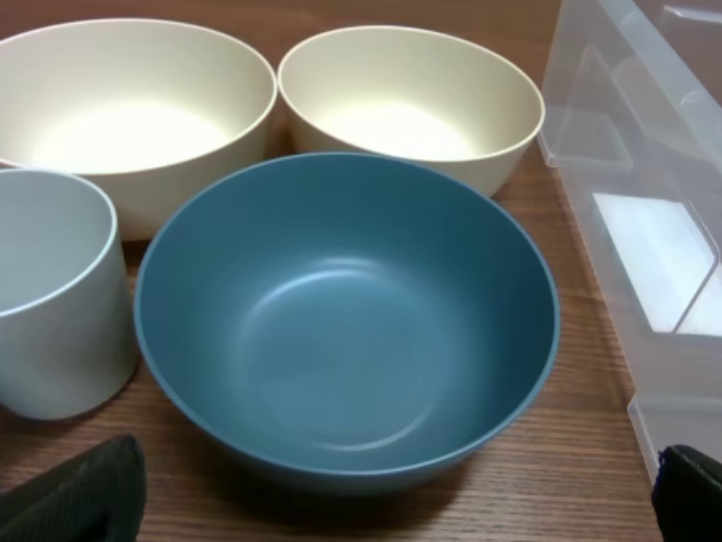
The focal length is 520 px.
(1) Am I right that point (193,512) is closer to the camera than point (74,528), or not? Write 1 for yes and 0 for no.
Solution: 0
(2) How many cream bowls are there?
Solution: There are two cream bowls.
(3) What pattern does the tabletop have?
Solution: It has a streaky brown wood grain.
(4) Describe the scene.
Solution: A blue bowl sits in the middle of a brown wooden surface, with two cream bowls behind it and a pale gray cup to its left. A clear plastic container stands on the right. Dark gripper fingertips show at the bottom corners.
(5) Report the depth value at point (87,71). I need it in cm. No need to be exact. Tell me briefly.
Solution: Estimated at 35 cm.
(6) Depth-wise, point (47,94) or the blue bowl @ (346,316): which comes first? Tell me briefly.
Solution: the blue bowl @ (346,316)
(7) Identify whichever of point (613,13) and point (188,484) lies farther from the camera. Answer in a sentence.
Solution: Point (613,13), it's more distant.
